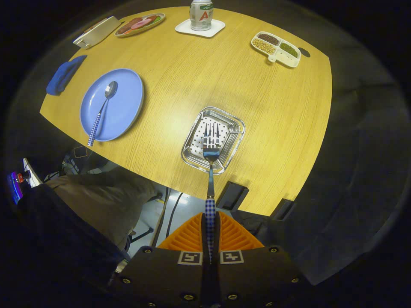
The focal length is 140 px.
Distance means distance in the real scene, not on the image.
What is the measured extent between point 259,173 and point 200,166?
0.141 meters

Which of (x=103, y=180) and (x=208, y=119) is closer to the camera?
(x=208, y=119)

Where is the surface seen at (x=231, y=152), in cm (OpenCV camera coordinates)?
(5.7, -0.4, 30.8)

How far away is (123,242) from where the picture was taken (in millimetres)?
270

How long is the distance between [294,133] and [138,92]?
15.63 inches

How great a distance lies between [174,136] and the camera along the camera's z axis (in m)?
0.303

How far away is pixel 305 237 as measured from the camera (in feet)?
0.698

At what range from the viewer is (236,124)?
0.298 m

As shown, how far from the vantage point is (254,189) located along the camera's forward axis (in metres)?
0.322

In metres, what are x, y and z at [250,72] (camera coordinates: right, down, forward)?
(0.109, -0.237, 0.283)

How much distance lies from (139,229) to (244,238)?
1.371 m

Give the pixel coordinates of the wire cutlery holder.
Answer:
(235, 124)

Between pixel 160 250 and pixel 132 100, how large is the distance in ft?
1.096

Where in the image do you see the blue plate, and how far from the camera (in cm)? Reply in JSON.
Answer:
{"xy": [127, 98], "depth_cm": 27.6}

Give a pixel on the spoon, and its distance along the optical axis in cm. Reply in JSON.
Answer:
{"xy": [97, 121], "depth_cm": 26.1}

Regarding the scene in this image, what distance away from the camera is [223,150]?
12.06 inches

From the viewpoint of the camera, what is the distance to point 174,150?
0.307 meters

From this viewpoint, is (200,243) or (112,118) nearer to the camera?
(200,243)

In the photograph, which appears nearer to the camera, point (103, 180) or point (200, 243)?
point (200, 243)

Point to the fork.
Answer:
[211,171]

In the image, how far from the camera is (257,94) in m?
0.293
